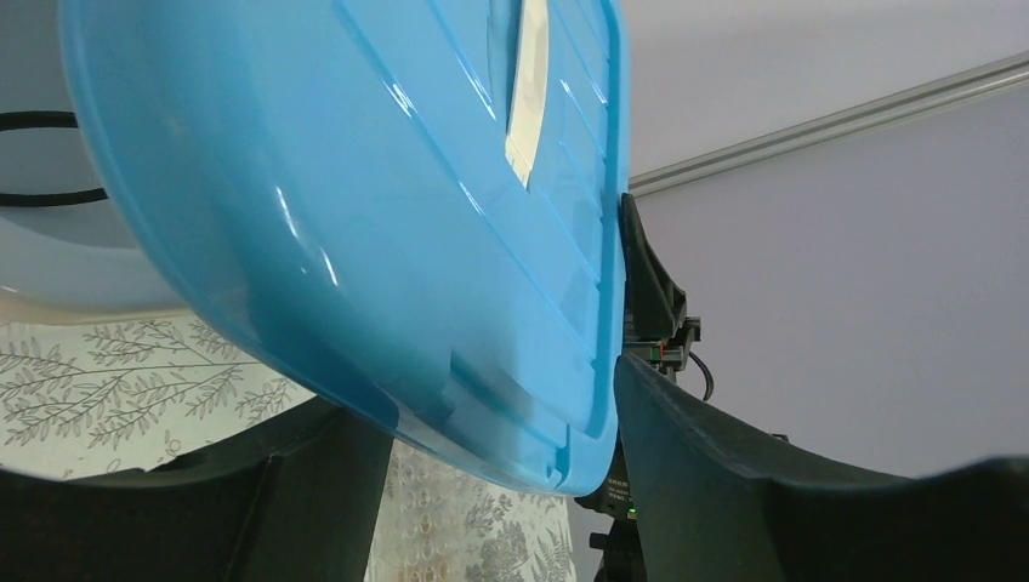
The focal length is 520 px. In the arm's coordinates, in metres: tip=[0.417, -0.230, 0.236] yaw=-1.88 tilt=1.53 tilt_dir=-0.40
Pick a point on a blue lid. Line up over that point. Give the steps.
Blue lid: at (316, 158)
Going straight down, the gripper lands at: (500, 364)
Offset right in the image ≈ -0.075 m
Offset up in the image ≈ 0.009 m
Image right, in the arm's axes = (cos(yaw), sin(yaw)) = (cos(-1.88), sin(-1.88)) = (-0.304, -0.953)
Image up, in the arm's axes = (-sin(yaw), cos(yaw)) = (0.953, -0.304)
Move = offset right × image right + offset up × image up = -0.075 × (-0.304, -0.953) + 0.009 × (0.953, -0.304) = (0.031, 0.069) m
Goal = tip + move = (0.417, -0.230) + (0.031, 0.069) = (0.448, -0.161) m
Distance to move = √(0.031² + 0.069²) = 0.076 m
Lined up to begin with (within 0.02 m)? 0.076 ≥ 0.02, so no
